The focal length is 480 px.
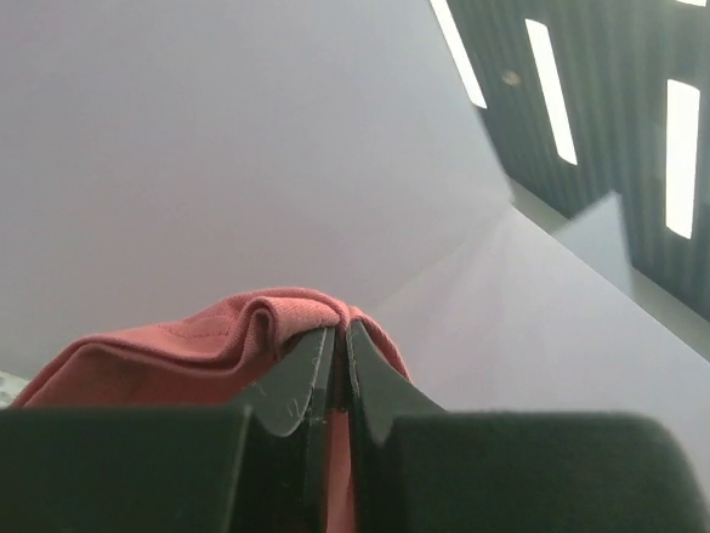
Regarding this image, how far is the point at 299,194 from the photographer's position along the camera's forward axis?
907 millimetres

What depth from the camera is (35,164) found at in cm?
67.0

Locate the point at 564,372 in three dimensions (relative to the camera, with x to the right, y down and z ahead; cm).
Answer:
(39.5, 19.9, 90.1)

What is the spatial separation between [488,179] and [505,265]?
0.658ft

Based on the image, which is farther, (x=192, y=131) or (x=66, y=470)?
(x=192, y=131)

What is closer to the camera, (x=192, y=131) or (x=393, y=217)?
(x=192, y=131)

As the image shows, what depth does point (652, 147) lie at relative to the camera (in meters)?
2.796

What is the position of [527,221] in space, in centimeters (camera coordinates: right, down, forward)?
(39.7, -10.4, 110.9)

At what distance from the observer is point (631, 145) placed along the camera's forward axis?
290.7 centimetres

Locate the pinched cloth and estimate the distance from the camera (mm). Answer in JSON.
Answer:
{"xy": [266, 321], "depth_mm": 127}

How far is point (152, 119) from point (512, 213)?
0.809 meters

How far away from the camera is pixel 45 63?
60.6 cm

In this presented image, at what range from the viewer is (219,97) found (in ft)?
2.412

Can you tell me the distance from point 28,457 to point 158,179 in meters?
0.810

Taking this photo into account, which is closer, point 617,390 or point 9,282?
point 9,282

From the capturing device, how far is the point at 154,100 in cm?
69.4

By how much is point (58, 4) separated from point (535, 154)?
12.399ft

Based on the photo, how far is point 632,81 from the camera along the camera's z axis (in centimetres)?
257.8
